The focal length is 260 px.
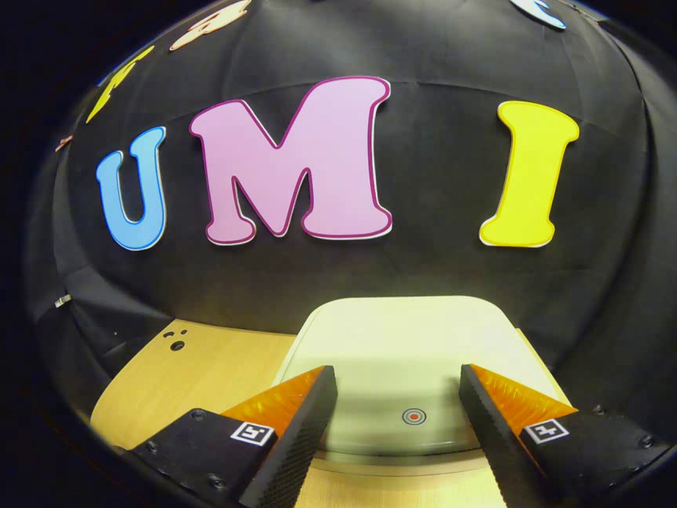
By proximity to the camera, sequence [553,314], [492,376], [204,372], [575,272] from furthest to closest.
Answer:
1. [204,372]
2. [553,314]
3. [575,272]
4. [492,376]

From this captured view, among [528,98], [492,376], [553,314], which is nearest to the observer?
[492,376]

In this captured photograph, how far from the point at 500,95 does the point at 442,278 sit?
386mm

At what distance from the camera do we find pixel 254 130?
349 mm

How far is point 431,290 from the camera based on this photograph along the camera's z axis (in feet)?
1.487

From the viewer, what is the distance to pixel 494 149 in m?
0.303

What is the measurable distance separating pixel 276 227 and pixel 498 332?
37.5cm

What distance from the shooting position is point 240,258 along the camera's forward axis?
0.479 m

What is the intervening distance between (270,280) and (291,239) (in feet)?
0.394

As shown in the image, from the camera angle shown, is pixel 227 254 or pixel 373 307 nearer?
pixel 373 307

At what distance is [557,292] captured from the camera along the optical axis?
0.394 m

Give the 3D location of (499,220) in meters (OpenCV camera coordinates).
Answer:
(0.264, -0.068, 0.356)

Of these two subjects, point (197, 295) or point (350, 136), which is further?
point (197, 295)

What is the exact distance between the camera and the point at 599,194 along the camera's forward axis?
0.272 meters

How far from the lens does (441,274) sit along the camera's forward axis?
43.0 cm

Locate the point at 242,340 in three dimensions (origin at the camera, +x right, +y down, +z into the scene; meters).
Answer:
(-0.281, 0.262, 0.636)

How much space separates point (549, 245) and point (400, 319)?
0.364 metres

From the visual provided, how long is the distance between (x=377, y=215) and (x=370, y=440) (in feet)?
1.140

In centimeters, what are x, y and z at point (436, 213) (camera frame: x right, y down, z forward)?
(15.2, -7.5, 37.6)

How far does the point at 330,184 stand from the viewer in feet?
1.243

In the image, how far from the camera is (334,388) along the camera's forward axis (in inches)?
5.52

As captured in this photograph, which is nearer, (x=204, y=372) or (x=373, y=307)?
(x=373, y=307)

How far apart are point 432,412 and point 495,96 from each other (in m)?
0.450
